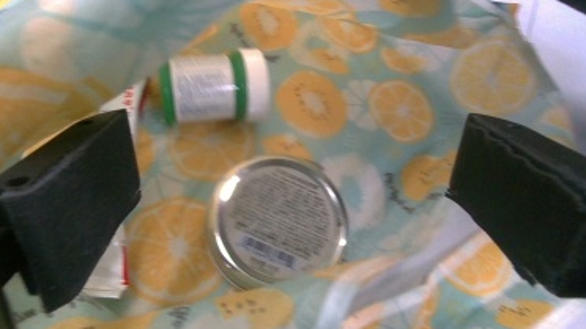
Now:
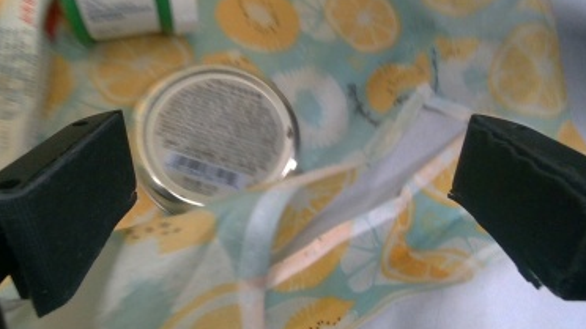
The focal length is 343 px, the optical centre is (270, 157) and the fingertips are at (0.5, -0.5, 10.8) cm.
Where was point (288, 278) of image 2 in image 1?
out of view
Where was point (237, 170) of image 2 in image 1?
[294, 254]
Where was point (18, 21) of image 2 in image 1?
[120, 103]
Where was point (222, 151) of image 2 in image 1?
[283, 236]
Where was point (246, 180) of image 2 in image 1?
[302, 263]
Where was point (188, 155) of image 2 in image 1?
[255, 236]
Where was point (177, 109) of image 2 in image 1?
[247, 194]
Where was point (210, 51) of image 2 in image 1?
[271, 134]
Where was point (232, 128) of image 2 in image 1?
[292, 215]
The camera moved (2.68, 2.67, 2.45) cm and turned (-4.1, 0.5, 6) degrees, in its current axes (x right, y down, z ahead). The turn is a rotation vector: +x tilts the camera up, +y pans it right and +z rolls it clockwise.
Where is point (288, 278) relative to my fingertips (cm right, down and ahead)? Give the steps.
Match in image 1: out of view, so can't triangulate
Depth by eye ≈ 14.4 cm
Right of the camera = (x − centre x) × depth / focal length = (288 − 270) × 14.4 / 343 = 0.8 cm
Down from the camera = (y − centre y) × depth / focal length = (278 − 157) × 14.4 / 343 = 5.1 cm
Offset = (right, down, depth) − fingertips = (0.8, 5.1, 14.4) − (0.5, -0.5, 10.8) = (0.3, 5.6, 3.6) cm
If I closed now, would that point be between the fingertips? no
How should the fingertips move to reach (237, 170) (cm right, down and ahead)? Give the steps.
Match in image 1: (294, 254)
Lens distortion: small
Without the rotation = (294, 254) rotated by (4.1, -0.5, -6) degrees = (299, 225)
Disparity in x = 299 − 237 = 62 px
Pixels from centre = 299 − 270 = 29 px
Depth = (focal length × move right − pixels from centre × move ahead) / disparity = (343 × 2.68 − 29 × 2.45) / 62 = (919.24 − 71.05) / 62 = 848.19 / 62 = 13.7 cm
Right of the camera = (x − centre x) × depth / focal length = (237 − 270) × 13.7 / 343 = -1.3 cm
Down from the camera = (y − centre y) × depth / focal length = (170 − 157) × 13.7 / 343 = 0.5 cm
Offset = (right, down, depth) − fingertips = (-1.3, 0.5, 13.7) − (0.5, -0.5, 10.8) = (-1.8, 1.0, 2.9) cm
If I closed now, would that point be between the fingertips? no
